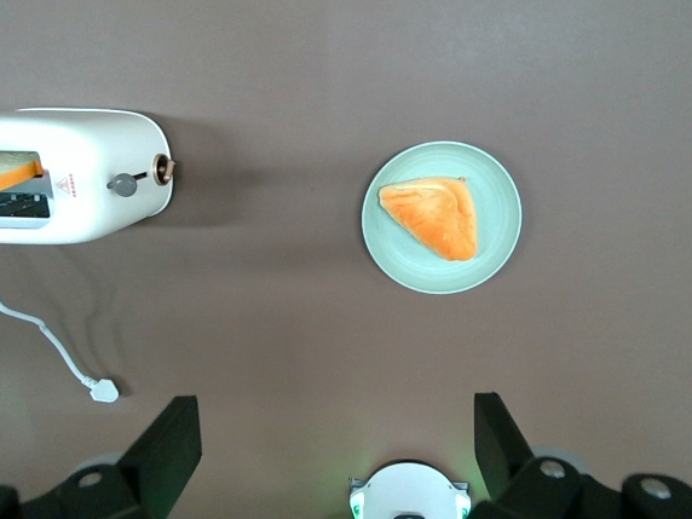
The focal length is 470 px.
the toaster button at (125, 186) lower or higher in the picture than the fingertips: higher
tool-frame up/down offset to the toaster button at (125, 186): up by 56 millimeters
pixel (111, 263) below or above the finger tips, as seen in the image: above
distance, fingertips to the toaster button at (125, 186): 407 millimeters
